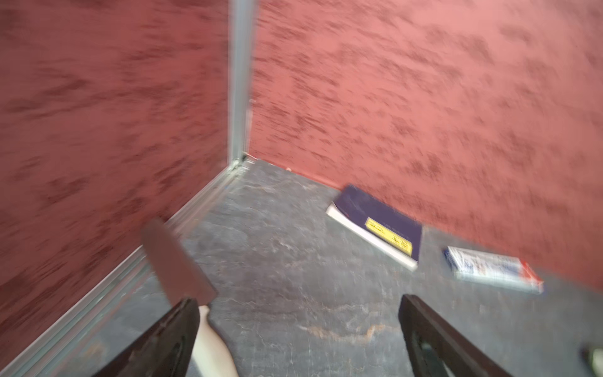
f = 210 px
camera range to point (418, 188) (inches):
18.5
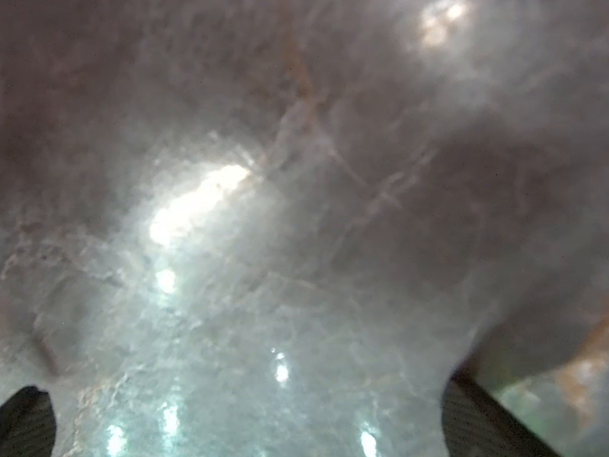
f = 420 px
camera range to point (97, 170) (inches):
2.5
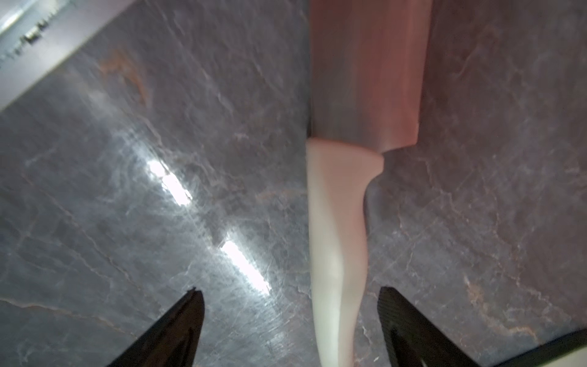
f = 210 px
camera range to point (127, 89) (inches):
3.1
